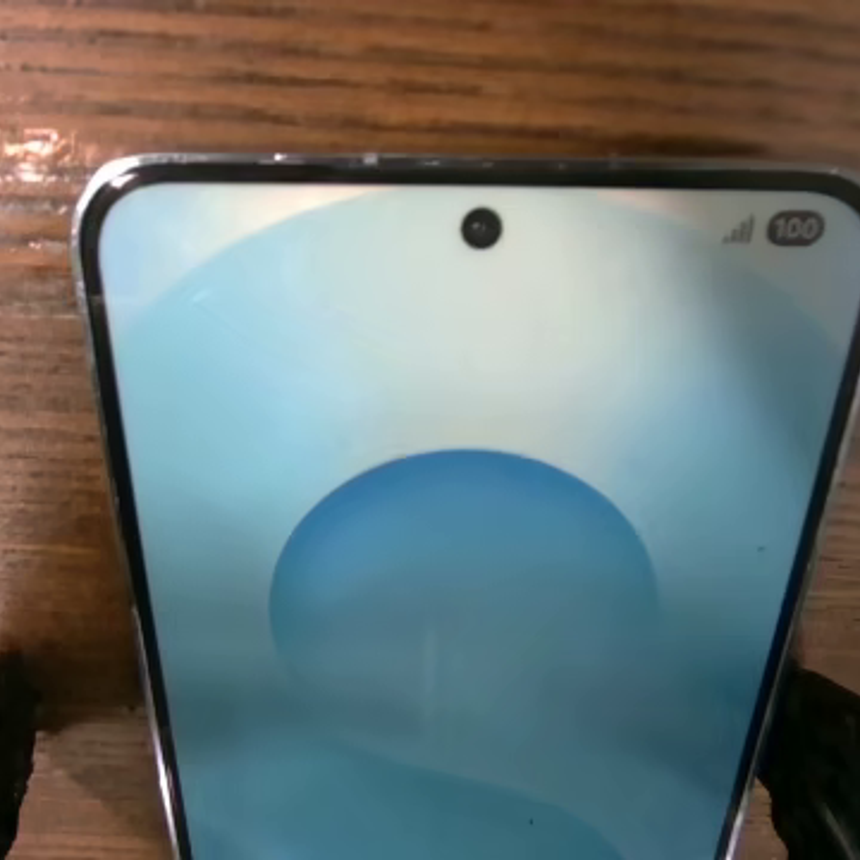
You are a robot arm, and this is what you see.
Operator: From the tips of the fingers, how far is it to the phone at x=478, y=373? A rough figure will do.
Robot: approx 5 cm
